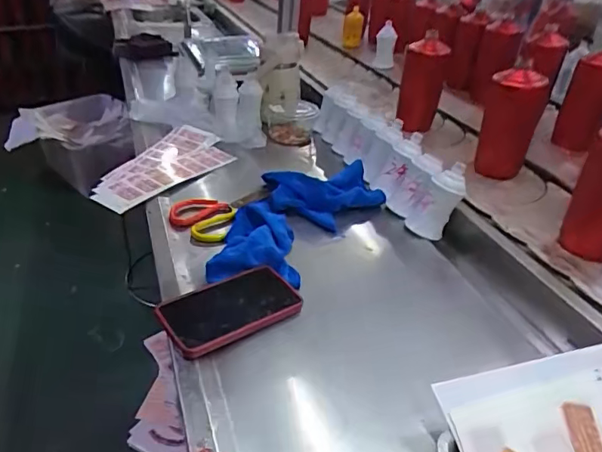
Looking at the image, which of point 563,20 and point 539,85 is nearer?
point 539,85

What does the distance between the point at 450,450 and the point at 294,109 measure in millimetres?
775

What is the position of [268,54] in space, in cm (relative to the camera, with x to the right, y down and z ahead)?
(-7.7, -38.5, 111.0)

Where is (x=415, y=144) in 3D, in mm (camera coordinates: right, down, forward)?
(200, -144, 911)

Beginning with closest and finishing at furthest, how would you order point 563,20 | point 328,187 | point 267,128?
point 328,187 → point 267,128 → point 563,20

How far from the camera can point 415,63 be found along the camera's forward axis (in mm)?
1084

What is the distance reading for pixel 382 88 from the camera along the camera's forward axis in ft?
4.800

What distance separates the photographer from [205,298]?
0.577 meters

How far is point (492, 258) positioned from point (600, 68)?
53.7 cm

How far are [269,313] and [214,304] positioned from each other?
0.217 ft

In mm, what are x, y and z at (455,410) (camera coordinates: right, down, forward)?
(142, 173, 474)

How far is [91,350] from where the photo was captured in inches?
57.23

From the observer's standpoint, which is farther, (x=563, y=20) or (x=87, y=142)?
(x=87, y=142)

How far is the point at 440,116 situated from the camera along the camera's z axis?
4.011 feet

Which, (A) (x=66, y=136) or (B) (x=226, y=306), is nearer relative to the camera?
(B) (x=226, y=306)

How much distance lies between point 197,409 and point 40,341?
1.285 metres

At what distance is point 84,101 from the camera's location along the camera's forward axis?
6.863 ft

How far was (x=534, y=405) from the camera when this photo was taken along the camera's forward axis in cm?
49.5

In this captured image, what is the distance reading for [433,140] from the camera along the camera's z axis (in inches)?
45.43

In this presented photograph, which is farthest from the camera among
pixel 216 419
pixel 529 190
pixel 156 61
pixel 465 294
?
pixel 156 61

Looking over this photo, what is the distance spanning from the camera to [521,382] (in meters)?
0.509

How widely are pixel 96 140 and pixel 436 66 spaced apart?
4.800 feet

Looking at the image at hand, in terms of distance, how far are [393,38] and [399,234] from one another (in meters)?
0.996
